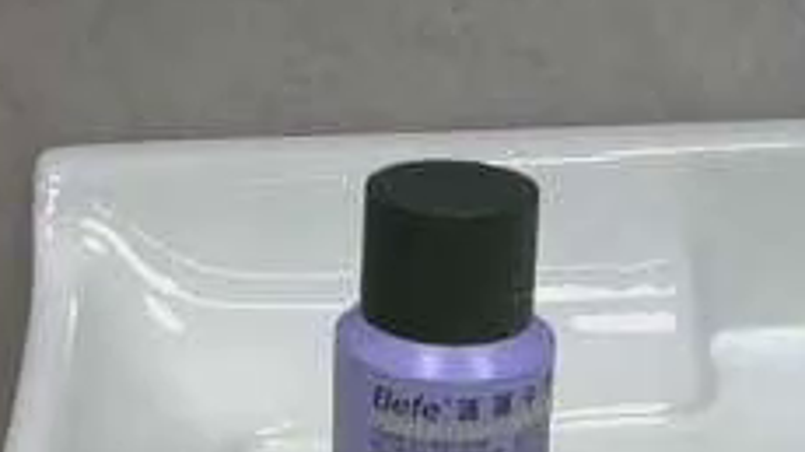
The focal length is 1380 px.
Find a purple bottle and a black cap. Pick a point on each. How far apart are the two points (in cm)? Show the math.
Purple bottle: at (442, 345), depth: about 26.4 cm
Black cap: at (449, 226), depth: about 25.6 cm
Gap in the image plane: about 2.2 cm
Depth gap = 26.4 - 25.6 = 0.8 cm
Straight-line distance = sqrt(gap in the image plane^2 + depth gap^2) = sqrt(2.2^2 + 0.8^2) = 2.3 cm
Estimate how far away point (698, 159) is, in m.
0.463
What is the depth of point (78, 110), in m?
0.459
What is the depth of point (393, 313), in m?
0.266
